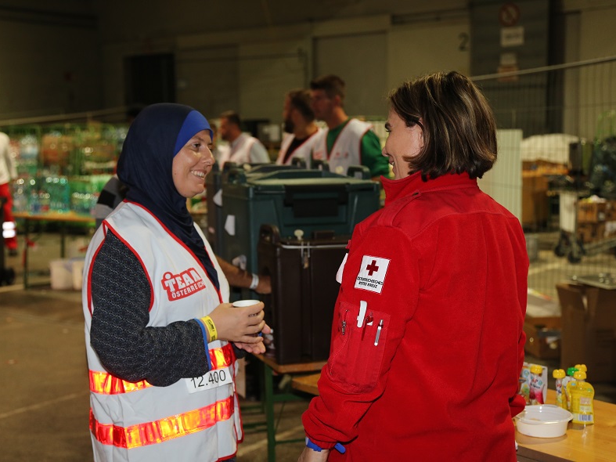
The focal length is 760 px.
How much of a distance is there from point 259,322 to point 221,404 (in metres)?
0.26

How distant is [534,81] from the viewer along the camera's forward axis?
1378cm

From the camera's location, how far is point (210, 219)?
4.53 meters

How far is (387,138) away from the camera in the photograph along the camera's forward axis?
1.79 meters

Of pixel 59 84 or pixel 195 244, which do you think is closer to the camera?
pixel 195 244

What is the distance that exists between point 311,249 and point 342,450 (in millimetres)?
1403

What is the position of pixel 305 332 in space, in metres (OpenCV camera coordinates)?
(-0.01, 0.42, 3.16)

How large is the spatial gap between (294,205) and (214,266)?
1305 mm

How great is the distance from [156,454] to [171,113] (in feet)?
3.02

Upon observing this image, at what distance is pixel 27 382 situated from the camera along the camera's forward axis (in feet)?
18.0

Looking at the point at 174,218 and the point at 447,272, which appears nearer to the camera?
the point at 447,272

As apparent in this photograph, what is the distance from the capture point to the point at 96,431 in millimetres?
2062

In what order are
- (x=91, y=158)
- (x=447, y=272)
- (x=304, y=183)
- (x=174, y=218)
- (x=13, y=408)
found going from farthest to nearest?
(x=91, y=158), (x=13, y=408), (x=304, y=183), (x=174, y=218), (x=447, y=272)

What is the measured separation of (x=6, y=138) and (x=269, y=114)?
8.04 meters

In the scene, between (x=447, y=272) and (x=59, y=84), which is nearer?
(x=447, y=272)

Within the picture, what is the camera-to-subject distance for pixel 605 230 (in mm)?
9432

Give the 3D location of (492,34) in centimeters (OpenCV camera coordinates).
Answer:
(347, -370, 1430)

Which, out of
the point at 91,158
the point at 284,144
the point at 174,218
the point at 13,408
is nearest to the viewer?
the point at 174,218

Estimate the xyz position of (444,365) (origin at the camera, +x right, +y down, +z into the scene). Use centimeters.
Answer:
(30, 29, 166)

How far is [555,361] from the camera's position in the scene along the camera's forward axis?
5.52 m

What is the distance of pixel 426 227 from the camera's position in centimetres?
162

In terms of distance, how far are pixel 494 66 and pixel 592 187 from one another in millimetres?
6408

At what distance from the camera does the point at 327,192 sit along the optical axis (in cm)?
358
